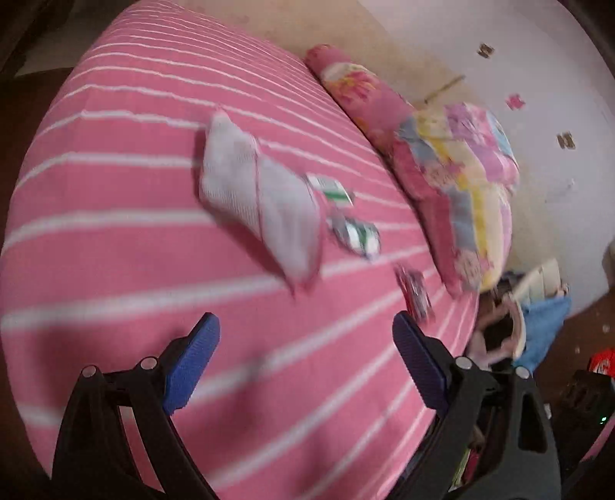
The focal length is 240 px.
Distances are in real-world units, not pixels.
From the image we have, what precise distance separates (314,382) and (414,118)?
0.708 m

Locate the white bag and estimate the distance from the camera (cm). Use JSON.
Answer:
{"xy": [261, 200], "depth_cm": 17.8}

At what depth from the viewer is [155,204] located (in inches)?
6.39

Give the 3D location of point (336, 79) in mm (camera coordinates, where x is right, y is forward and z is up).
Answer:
(120, 734, 664)

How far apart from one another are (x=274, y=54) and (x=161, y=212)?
858 mm

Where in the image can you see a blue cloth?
(545, 327)

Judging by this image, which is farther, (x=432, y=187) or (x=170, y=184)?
(x=432, y=187)

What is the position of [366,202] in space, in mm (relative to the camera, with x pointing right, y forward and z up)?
(120, 451, 95)

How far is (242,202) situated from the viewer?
0.179 metres

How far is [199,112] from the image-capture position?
0.802 feet

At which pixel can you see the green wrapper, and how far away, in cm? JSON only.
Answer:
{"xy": [357, 234], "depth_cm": 31.1}

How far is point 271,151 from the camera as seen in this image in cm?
30.9

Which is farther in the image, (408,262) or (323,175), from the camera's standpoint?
(408,262)

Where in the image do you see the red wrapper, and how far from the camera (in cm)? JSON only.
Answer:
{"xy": [415, 292], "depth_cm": 39.2}

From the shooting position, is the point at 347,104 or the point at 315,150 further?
the point at 347,104

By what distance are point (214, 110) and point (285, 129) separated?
13.8cm

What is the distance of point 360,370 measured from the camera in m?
0.236

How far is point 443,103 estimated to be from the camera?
145.7cm

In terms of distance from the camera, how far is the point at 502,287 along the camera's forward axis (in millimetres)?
1172

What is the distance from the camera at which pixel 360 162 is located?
549 mm

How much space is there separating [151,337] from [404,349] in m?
0.148

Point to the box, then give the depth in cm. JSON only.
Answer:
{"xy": [332, 189], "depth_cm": 27.9}
